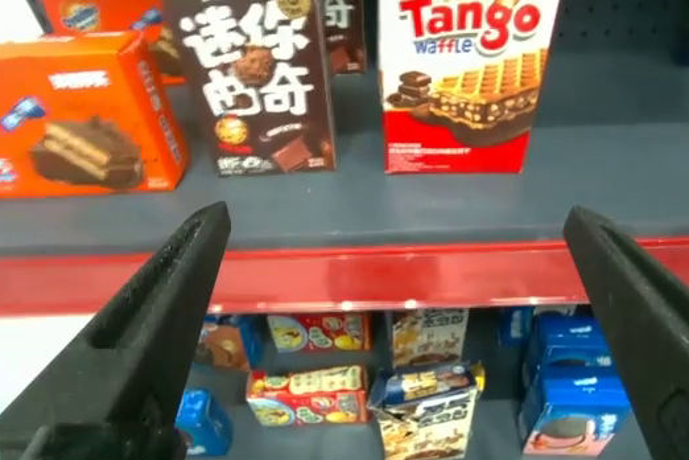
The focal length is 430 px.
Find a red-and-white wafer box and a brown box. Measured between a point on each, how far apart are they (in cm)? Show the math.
Red-and-white wafer box: at (462, 86), depth ≈ 26.0 cm
Brown box: at (265, 86), depth ≈ 26.7 cm
Offset in the image plane ≈ 12.1 cm
Depth offset = 26.7 - 26.0 = 0.7 cm
Distance = √(offset in the image plane² + depth offset²) = √(12.1² + 0.7²) = 12.1 cm
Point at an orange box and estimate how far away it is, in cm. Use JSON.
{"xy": [53, 118], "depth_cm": 26.2}
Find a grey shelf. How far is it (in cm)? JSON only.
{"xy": [627, 172], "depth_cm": 28.8}
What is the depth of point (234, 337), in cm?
58.9
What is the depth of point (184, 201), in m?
0.290
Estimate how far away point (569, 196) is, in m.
0.271
